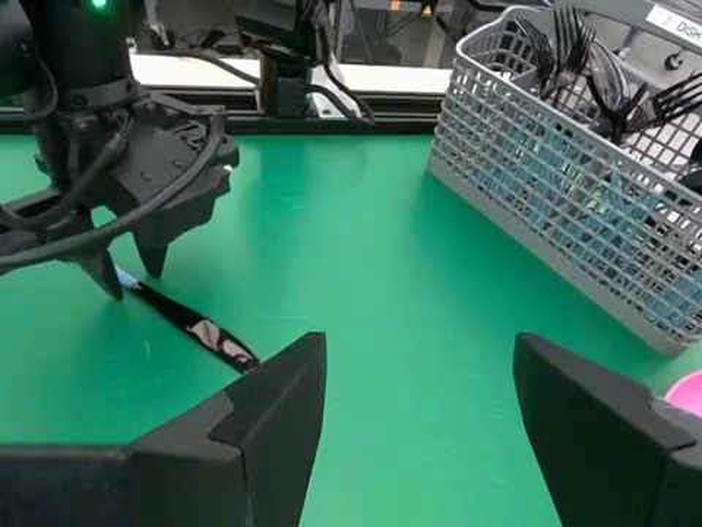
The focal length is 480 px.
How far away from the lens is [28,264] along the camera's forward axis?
24.3 centimetres

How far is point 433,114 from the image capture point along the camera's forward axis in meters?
0.582

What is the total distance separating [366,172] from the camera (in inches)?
19.88

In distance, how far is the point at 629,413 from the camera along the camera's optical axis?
6.5 cm

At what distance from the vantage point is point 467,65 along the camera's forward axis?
1.415ft

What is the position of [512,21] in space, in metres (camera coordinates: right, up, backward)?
(0.157, 0.234, -0.448)

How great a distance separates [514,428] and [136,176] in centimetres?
28.4

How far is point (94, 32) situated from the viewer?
0.236m

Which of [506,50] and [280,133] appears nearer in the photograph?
[506,50]

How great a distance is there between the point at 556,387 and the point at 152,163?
24.4cm

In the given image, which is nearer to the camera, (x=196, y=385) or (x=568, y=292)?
(x=196, y=385)

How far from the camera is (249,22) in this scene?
46.0 cm

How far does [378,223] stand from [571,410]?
37.8 centimetres

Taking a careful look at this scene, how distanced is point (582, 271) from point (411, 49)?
2267 millimetres

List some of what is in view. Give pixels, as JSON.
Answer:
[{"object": "grey wire basket", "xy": [607, 191]}]

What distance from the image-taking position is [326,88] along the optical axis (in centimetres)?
50.2

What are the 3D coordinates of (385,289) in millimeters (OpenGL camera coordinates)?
(29, -21, -393)

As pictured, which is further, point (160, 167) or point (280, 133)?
point (280, 133)
